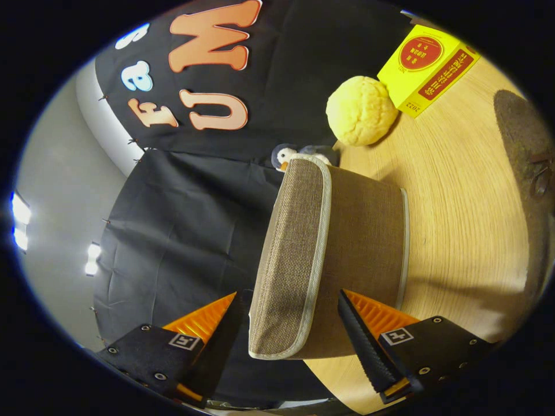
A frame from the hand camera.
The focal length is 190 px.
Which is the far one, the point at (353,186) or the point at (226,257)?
the point at (226,257)
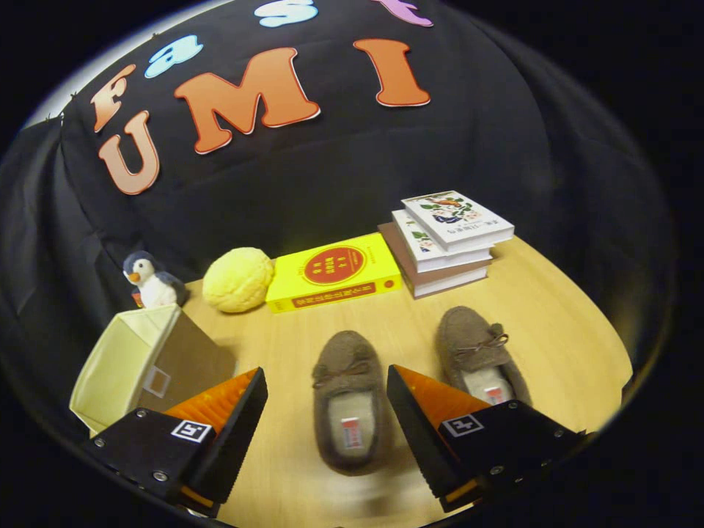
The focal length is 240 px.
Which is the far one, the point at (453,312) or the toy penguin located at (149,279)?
the toy penguin located at (149,279)
